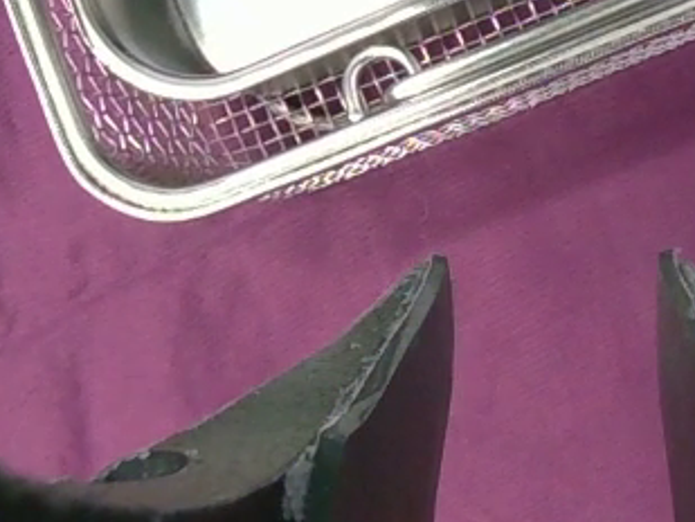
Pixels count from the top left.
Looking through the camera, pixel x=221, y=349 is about 28 centimeters away.
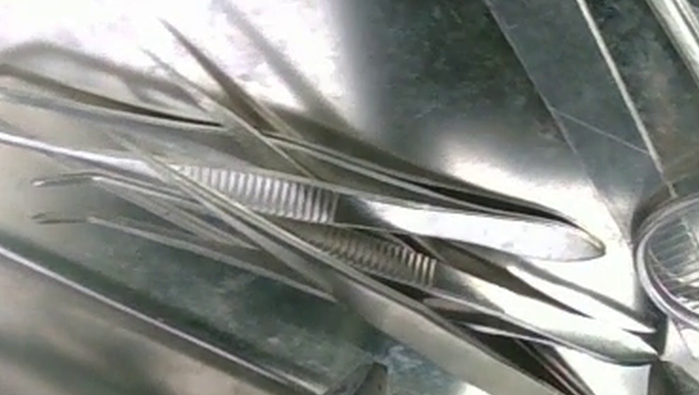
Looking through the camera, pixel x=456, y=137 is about 13 centimeters away.
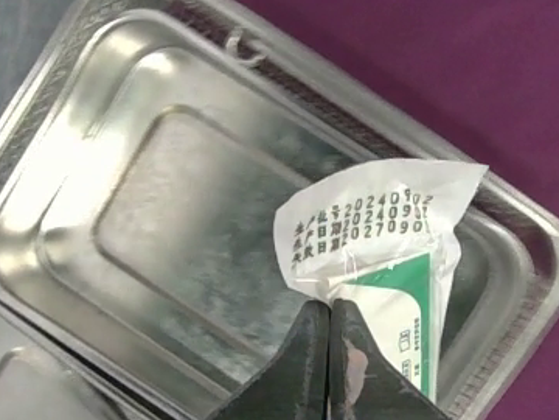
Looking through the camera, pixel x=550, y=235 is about 28 centimeters away.
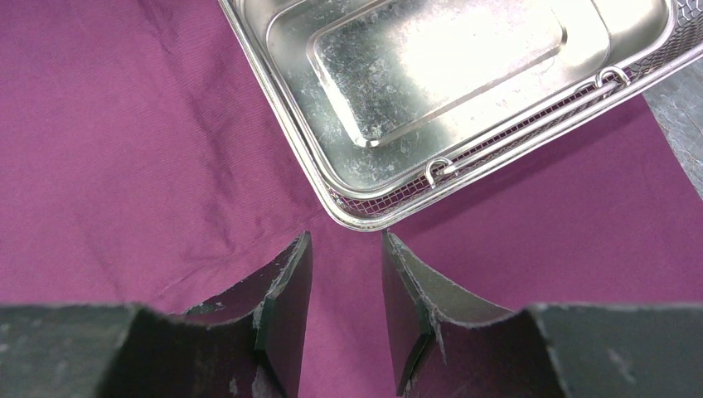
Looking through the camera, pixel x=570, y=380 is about 3 centimeters away.
